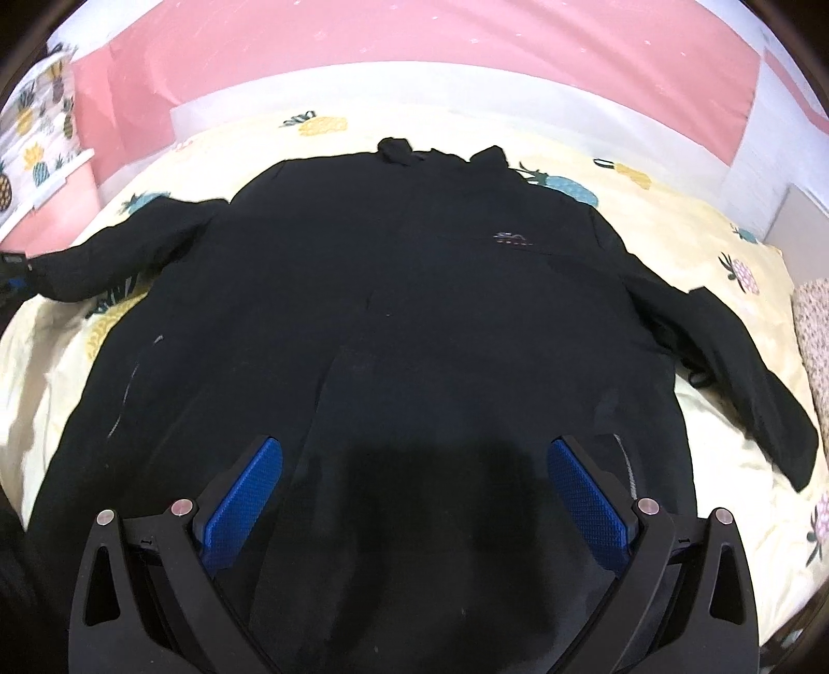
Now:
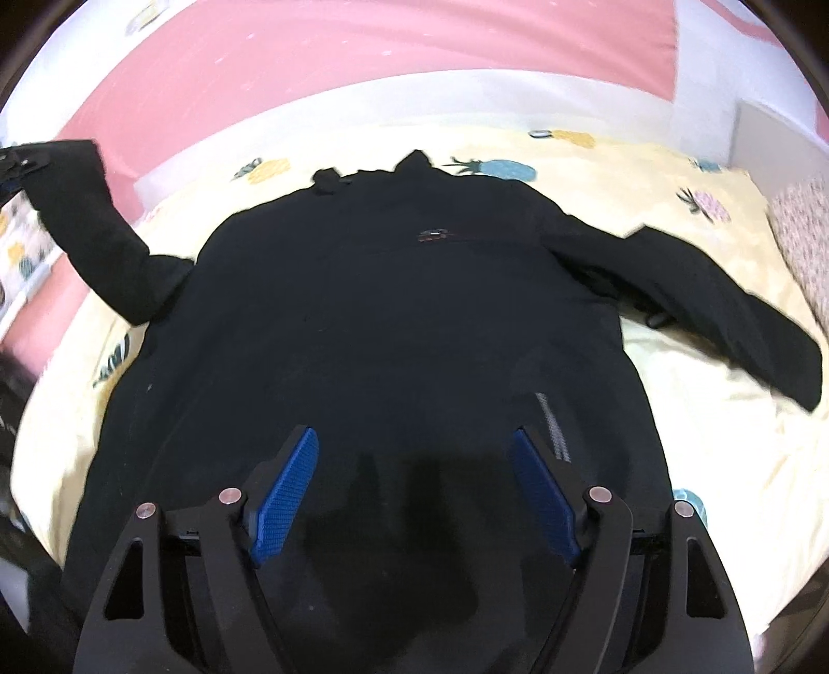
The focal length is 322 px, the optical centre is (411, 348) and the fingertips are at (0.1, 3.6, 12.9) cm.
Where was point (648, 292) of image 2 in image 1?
[705, 353]
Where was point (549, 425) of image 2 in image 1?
[627, 470]
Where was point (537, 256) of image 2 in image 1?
[614, 291]
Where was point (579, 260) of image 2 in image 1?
[652, 306]
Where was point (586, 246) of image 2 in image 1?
[659, 294]
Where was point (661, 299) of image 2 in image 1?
[713, 362]
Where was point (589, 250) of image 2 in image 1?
[662, 299]
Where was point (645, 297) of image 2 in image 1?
[700, 357]
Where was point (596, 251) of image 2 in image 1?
[667, 301]
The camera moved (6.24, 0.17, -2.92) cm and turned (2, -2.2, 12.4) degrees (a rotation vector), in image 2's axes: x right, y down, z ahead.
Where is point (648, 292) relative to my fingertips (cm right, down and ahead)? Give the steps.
In image 1: (705, 353)
Lens distortion: too large to triangulate
Estimated depth ≈ 21.2 cm
Right of the camera ≈ 20.0 cm
Down from the camera ≈ -4.7 cm
Offset = (right, down, depth) − fingertips = (20.0, -4.7, 21.2) − (0.1, 3.6, 12.9) = (19.9, -8.3, 8.3) cm
If I closed now, would that point be between the fingertips? no
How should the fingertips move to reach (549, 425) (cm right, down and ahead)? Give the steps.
In image 1: (627, 470)
Lens distortion: too large to triangulate
Estimated depth ≈ 17.0 cm
Right of the camera ≈ 8.0 cm
Down from the camera ≈ 4.5 cm
Offset = (right, down, depth) − fingertips = (8.0, 4.5, 17.0) − (0.1, 3.6, 12.9) = (7.9, 0.9, 4.1) cm
If I closed now, would that point be between the fingertips? no
